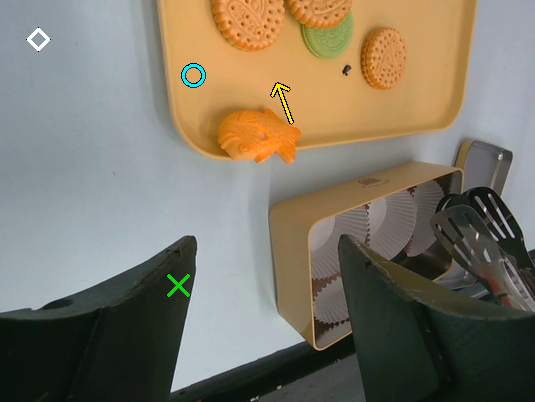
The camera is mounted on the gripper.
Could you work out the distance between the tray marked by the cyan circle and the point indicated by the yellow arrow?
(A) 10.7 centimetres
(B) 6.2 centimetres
B
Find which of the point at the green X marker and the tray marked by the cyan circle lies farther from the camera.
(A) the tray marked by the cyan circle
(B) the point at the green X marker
A
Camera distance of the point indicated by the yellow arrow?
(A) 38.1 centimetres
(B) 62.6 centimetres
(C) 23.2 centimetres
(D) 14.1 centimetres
C
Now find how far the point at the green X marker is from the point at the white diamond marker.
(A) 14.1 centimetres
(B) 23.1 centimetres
A
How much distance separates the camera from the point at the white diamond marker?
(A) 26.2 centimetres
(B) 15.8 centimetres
B
